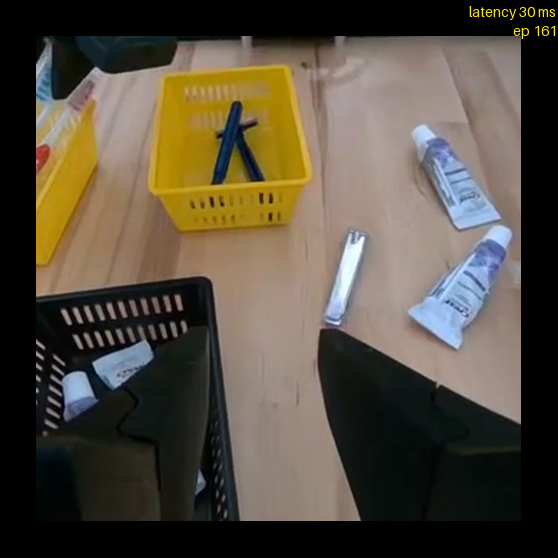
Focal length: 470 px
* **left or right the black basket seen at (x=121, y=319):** Left.
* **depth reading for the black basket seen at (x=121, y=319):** 0.286 m.
